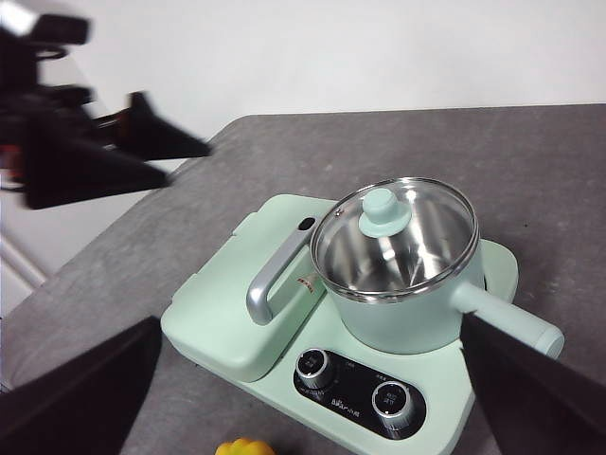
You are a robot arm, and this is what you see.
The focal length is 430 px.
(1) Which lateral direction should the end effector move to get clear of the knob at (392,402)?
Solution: left
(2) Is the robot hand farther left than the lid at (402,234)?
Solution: yes
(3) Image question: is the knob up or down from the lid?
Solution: down
